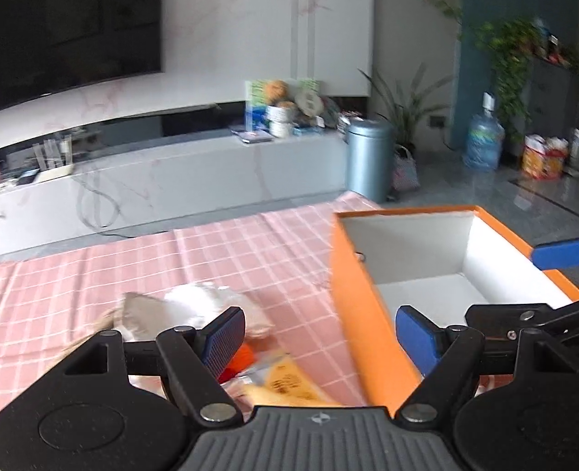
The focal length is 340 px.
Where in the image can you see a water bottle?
[483, 145]

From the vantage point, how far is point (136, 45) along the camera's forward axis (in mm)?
1289

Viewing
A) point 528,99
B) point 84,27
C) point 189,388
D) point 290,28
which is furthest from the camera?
point 528,99

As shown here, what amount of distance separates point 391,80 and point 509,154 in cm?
122.1

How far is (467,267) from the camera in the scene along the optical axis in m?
0.453

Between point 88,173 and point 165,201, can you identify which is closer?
point 88,173

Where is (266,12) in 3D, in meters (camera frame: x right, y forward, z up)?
(-0.144, 1.496, 1.141)

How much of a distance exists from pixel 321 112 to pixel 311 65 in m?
0.278

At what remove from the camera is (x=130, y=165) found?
4.568 feet

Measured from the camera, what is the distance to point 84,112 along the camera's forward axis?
1410 millimetres

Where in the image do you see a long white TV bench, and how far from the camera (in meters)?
(180, 182), 1.512 meters

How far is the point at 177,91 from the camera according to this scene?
60.80 inches

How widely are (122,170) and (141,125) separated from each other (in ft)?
1.044

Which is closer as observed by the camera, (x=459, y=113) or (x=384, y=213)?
(x=384, y=213)

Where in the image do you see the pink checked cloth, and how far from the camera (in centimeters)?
[89,292], 44.2 centimeters

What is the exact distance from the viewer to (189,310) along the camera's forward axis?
1.206 feet

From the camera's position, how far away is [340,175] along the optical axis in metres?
1.793

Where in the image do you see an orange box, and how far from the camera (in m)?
[355, 305], 0.324 m

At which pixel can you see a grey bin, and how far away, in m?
(369, 159), 1.574 m

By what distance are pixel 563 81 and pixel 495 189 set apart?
148.0cm

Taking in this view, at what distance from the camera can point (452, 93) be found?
2086mm

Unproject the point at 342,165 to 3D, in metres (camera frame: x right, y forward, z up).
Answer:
(0.281, 1.783, 0.369)
